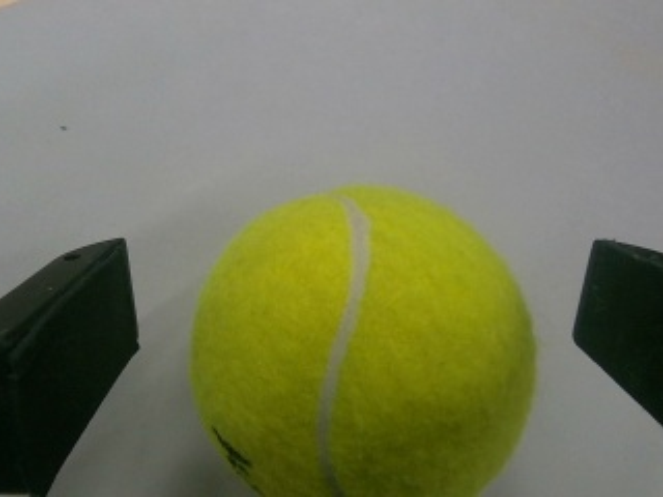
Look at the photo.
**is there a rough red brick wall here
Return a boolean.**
false

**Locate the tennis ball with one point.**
column 361, row 348

